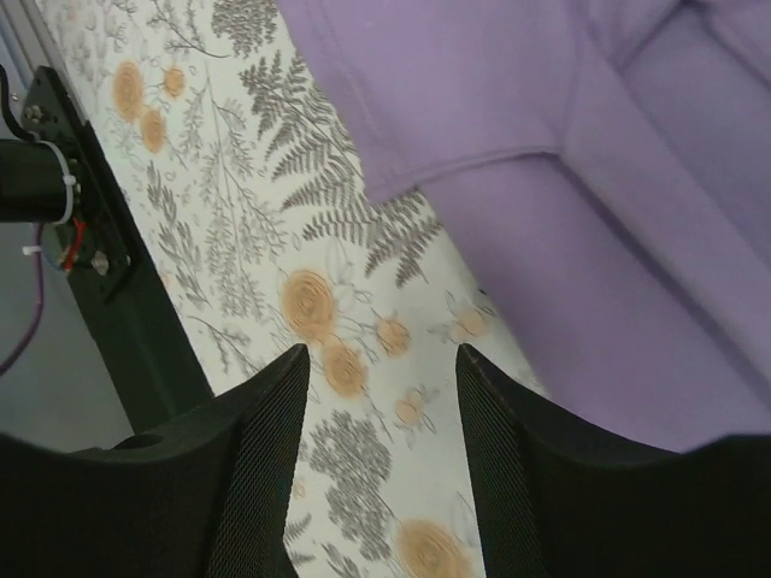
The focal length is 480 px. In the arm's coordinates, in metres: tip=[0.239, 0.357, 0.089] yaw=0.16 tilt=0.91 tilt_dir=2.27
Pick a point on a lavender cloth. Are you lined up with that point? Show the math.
Lavender cloth: at (584, 139)
Spot straight below the gripper: (473, 321)
Gap right in the picture ≈ 0.045 m
Gap up in the picture ≈ 0.072 m
Picture right, in the arm's axes = (cos(yaw), sin(yaw)) = (cos(0.16), sin(0.16)) = (0.987, 0.159)
Picture up, in the arm's axes = (-sin(yaw), cos(yaw)) = (-0.159, 0.987)
Move = gap right × picture right + gap up × picture up = 0.045 × (0.987, 0.159) + 0.072 × (-0.159, 0.987) = (0.033, 0.078) m
Goal = tip + move = (0.239, 0.357) + (0.033, 0.078) = (0.272, 0.435) m
Length of the move = √(0.033² + 0.078²) = 0.085 m
Lined up (within 0.02 m)? 0.085 ≥ 0.02, so no
